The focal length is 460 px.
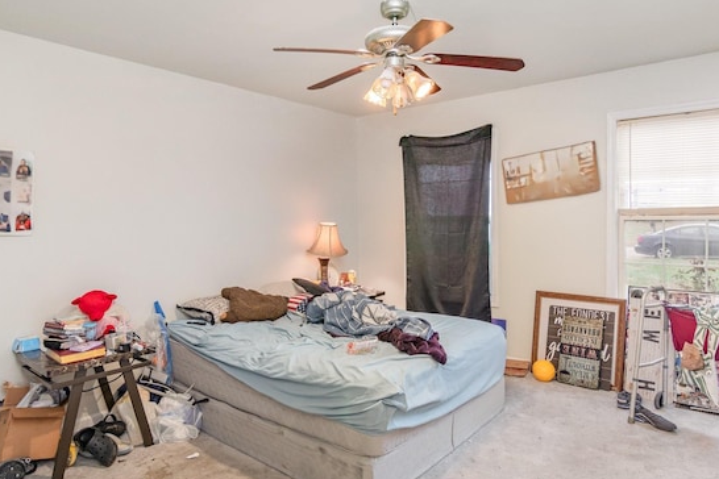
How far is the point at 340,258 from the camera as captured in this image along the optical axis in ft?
16.6

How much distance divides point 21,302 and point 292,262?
2178mm

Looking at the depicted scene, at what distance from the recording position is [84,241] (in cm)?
307

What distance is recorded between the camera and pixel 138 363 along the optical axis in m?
2.86

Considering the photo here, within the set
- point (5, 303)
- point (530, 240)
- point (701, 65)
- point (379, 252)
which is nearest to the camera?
point (5, 303)

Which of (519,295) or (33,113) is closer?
(33,113)

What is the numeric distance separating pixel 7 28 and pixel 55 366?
1966 millimetres

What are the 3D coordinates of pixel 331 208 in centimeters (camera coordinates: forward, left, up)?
(489, 30, 32)

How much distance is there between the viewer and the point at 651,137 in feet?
11.8

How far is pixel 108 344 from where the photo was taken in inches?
110

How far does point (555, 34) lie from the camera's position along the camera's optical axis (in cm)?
290

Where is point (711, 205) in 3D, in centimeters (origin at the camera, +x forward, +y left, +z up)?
(337, -259, 25)

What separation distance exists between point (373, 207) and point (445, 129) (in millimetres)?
1149

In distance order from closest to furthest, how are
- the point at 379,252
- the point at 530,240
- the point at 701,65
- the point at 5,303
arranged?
the point at 5,303 < the point at 701,65 < the point at 530,240 < the point at 379,252

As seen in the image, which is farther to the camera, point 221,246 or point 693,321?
point 221,246

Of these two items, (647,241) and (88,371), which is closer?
(88,371)

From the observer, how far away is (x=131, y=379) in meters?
2.78

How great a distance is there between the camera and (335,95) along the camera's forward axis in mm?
4268

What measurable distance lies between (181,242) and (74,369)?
1267 millimetres

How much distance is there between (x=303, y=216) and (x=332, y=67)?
160 centimetres

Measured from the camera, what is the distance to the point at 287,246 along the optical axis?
174 inches

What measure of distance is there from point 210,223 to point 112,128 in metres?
0.98

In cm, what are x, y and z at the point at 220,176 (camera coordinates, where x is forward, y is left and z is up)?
(386, 115, 52)
